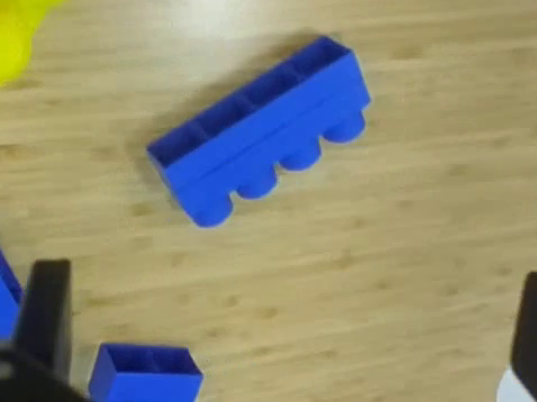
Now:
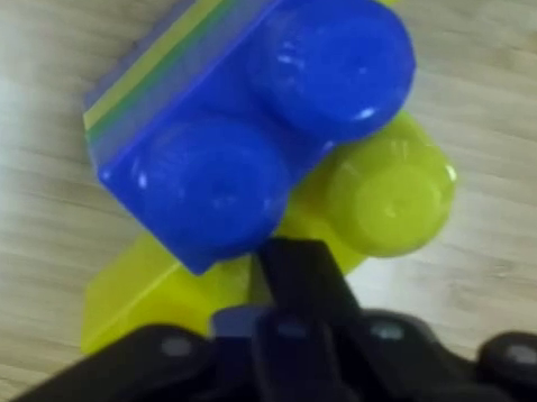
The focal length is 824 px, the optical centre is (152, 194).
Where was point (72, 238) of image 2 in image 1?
out of view
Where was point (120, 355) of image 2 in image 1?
on the gripper
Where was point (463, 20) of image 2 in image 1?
out of view
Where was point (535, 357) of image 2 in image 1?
on the gripper
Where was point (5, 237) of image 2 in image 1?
out of view
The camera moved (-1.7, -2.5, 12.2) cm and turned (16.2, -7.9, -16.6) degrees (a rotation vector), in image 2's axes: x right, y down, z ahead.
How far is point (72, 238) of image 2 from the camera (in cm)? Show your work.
In image 1: out of view, so can't triangulate
Depth by eye ~ 29.9 cm
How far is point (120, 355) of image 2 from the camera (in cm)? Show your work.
In image 1: it moves with the camera, so can't triangulate
Depth by eye ~ 11.7 cm
